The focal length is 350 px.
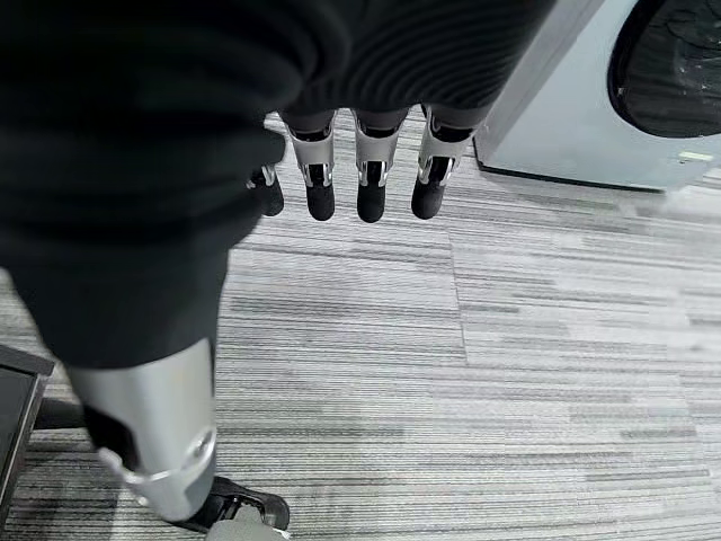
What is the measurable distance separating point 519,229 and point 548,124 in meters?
0.21

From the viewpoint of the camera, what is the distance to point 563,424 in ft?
2.02

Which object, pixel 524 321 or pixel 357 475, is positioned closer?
pixel 357 475

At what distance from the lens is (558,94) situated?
619 mm

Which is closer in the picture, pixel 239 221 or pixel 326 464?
pixel 239 221

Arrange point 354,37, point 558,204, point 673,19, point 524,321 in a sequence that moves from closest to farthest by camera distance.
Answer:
point 354,37
point 673,19
point 524,321
point 558,204

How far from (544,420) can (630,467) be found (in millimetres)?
163

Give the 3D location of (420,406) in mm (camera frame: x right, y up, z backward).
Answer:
(129, -200, -592)

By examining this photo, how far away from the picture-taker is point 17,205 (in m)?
0.04

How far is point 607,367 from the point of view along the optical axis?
673mm

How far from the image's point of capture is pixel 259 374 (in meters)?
0.58

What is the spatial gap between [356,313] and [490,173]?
486 mm

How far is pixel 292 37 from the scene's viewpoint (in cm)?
5.3

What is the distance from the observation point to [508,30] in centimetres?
6.8

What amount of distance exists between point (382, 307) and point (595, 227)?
21.72 inches

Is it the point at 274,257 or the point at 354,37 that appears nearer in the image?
the point at 354,37

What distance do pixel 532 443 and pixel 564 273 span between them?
1.177ft

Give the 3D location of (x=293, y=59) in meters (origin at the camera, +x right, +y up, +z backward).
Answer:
(-0.008, 0.036, -0.056)

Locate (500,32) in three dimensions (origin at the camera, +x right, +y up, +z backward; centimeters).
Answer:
(3.0, 4.8, -6.7)

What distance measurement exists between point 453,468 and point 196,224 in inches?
24.38

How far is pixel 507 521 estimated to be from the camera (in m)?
0.54

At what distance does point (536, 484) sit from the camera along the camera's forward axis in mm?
570

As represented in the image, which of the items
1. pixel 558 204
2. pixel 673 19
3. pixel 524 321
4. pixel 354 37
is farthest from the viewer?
pixel 558 204
